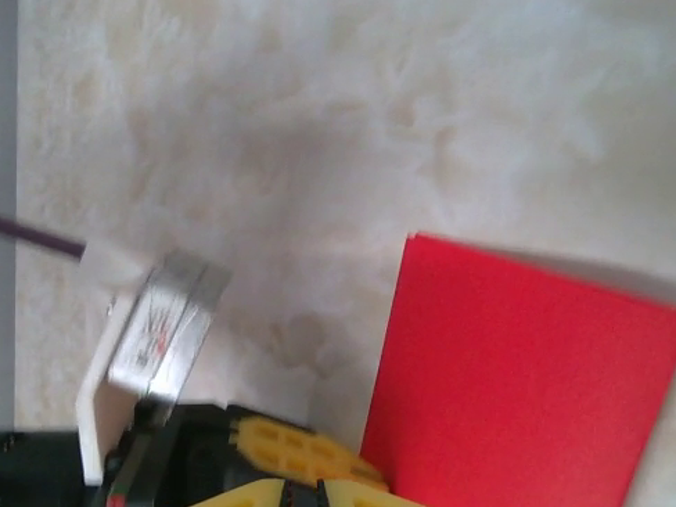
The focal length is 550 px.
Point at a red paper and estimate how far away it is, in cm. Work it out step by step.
Position in the image: (525, 377)
Edge pixels: (379, 373), (642, 450)
Span in pixels = √((642 − 379)² + (450 − 373)²) = 274 px
Real span ≈ 9.3 cm
Depth = focal length × real span ÷ span in pixels = 550 × 9.3 ÷ 274 = 18.7 cm
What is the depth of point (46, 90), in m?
0.534
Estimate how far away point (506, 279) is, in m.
0.175
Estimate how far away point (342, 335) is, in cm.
23.1
